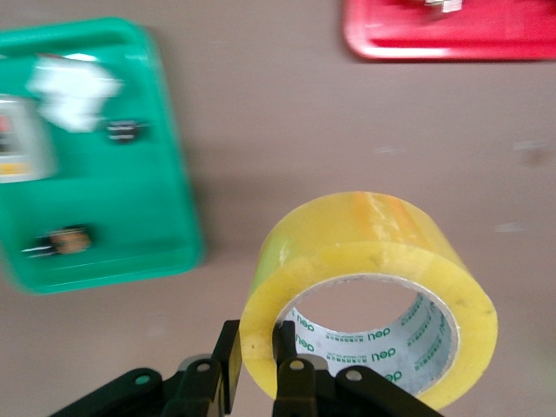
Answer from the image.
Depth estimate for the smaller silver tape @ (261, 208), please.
no smaller silver tape visible
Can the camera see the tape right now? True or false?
true
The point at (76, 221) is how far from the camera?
approximately 47.6 cm
